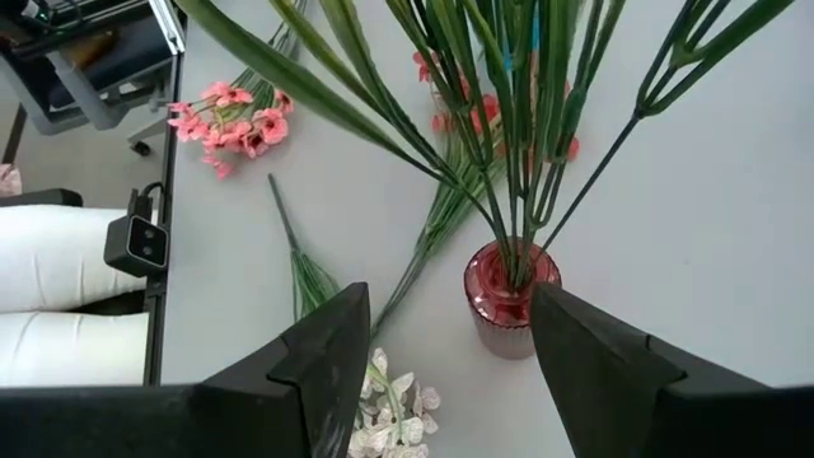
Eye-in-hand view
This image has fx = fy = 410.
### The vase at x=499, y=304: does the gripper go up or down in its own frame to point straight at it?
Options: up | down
down

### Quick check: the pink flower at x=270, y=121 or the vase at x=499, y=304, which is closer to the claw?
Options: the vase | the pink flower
the vase

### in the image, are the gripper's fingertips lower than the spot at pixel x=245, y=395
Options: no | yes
no

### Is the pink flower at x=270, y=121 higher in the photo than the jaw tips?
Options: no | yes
yes

